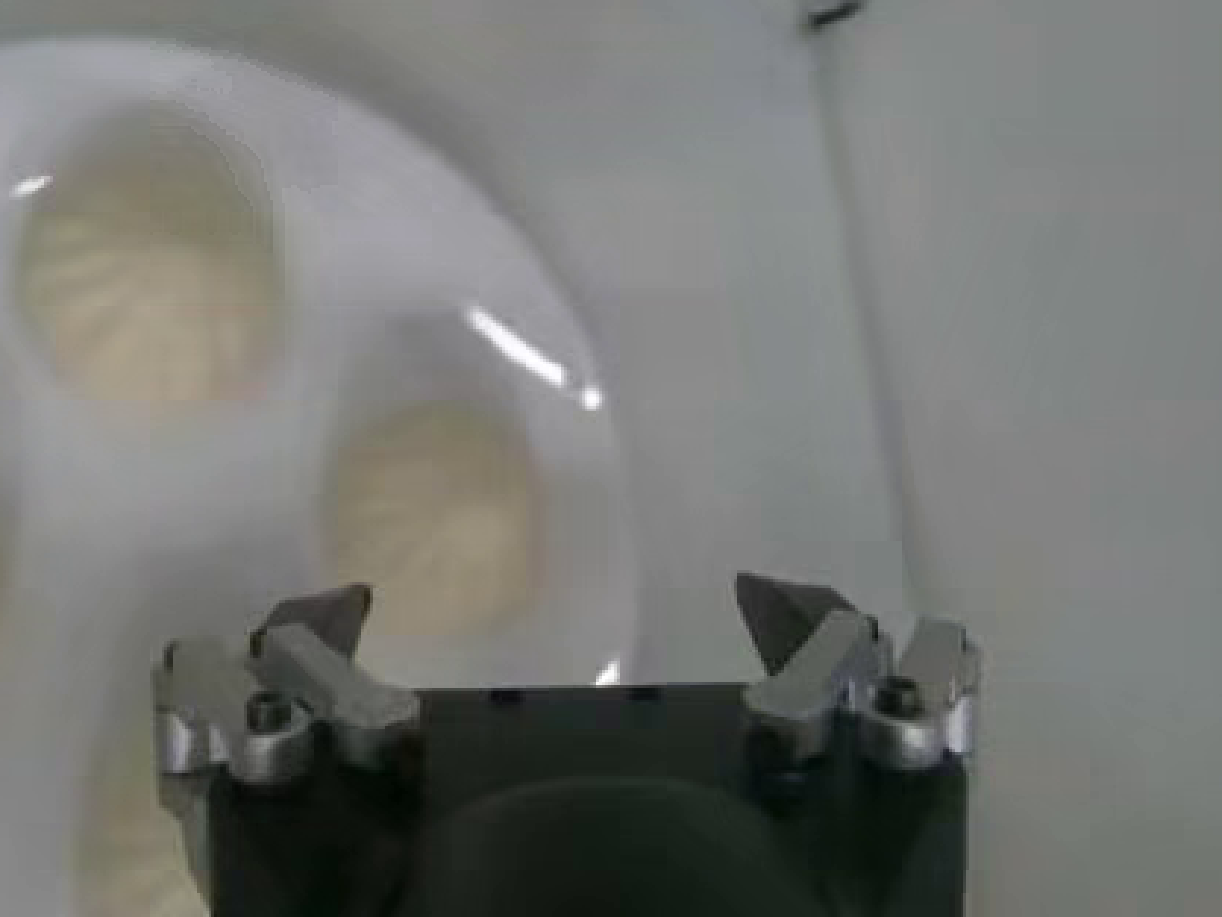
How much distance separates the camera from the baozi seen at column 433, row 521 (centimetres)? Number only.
35.8
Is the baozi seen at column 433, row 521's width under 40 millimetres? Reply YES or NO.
NO
